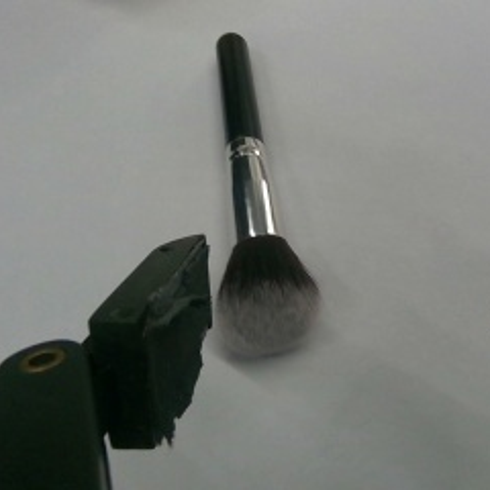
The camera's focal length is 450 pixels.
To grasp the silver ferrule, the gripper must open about 1.5 cm.
